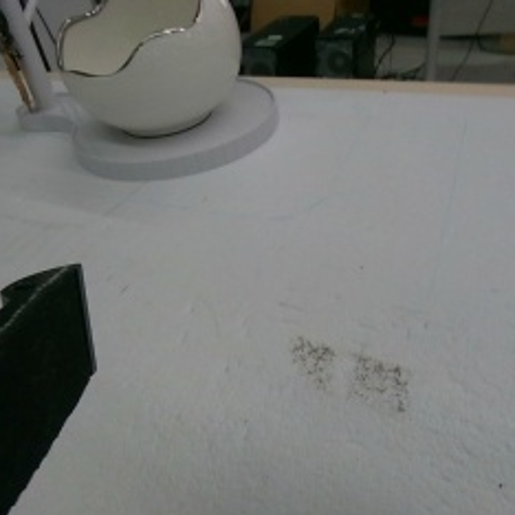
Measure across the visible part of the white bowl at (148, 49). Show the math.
Actual size: about 13.1 cm
Edges: (60, 68), (238, 68)
Size in pixels = 238 - 60 = 178 px
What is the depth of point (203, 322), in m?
0.22
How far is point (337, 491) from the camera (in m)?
0.16
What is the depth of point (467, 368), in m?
0.19
